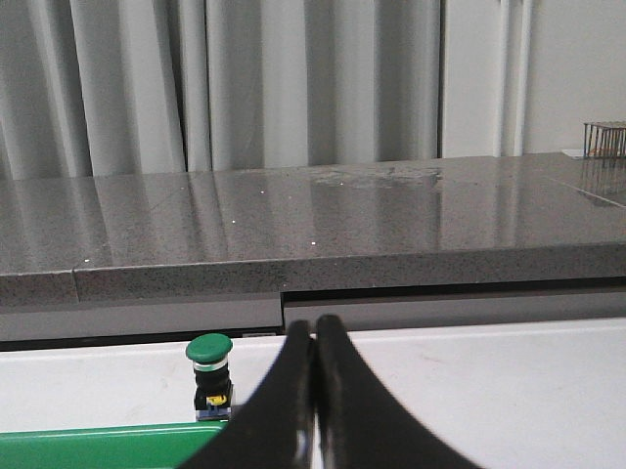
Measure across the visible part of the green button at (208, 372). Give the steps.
Actual size ≈ 6.8 cm
Edge pixels: (208, 334), (210, 419)
Size in pixels = √((210 − 208)² + (419 − 334)²) = 85 px
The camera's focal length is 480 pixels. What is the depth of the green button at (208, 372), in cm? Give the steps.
Depth = focal length × actual size ÷ size in pixels = 480 × 6.8 ÷ 85 = 38.4 cm
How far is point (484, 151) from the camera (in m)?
1.13
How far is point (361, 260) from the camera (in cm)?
53.1
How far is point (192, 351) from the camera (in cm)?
39.8
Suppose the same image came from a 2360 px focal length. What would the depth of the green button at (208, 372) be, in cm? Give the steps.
Depth = focal length × actual size ÷ size in pixels = 2360 × 6.8 ÷ 85 = 188.8 cm
